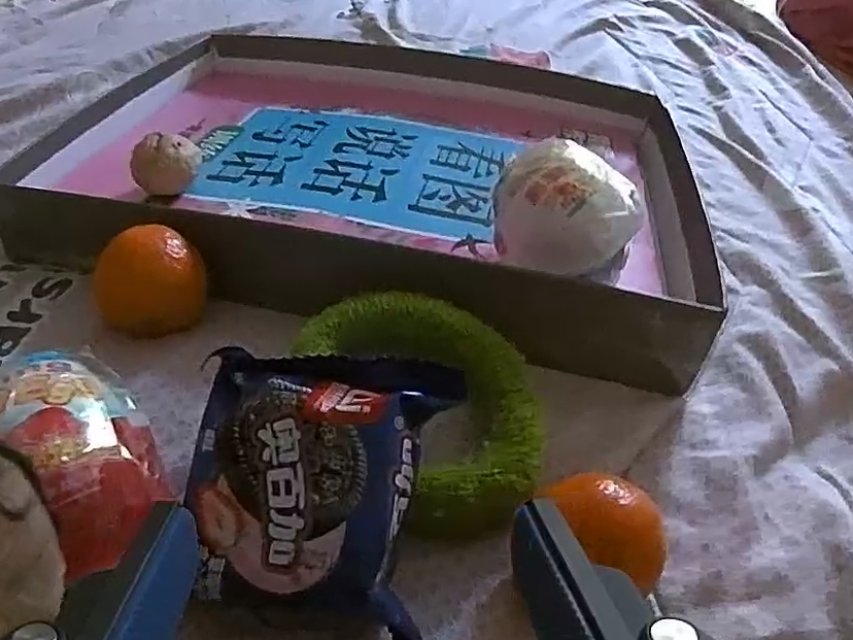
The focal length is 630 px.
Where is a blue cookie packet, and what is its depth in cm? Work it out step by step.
Location: (310, 447)
Opposite edges: (298, 606), (340, 355)
Span in the image = √((340 - 298)² + (606 - 355)²) = 254 px
Actual span ≈ 6.0 cm
Distance from the camera = focal length · actual span / span in the image = 630 · 6.0 / 254 = 14.9 cm
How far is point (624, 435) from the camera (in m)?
0.19
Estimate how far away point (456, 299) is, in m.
0.21
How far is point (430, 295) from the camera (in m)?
0.21
